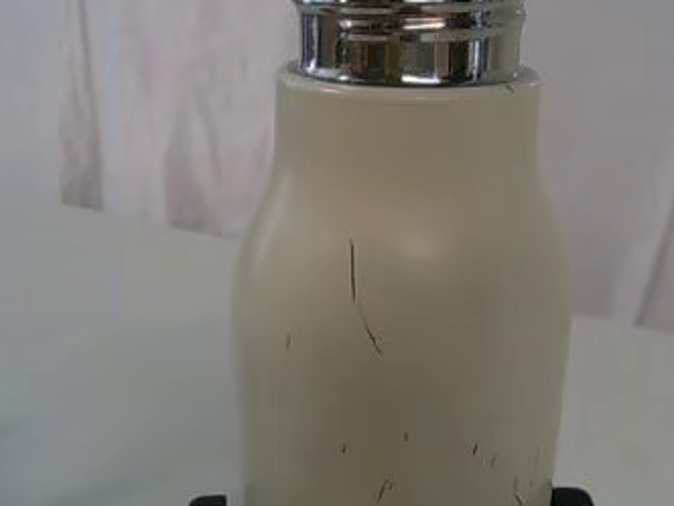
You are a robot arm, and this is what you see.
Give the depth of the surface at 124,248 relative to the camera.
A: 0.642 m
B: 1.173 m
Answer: A
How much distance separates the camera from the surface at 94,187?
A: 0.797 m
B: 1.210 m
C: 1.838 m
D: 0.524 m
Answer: A
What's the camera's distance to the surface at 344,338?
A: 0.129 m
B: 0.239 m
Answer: A
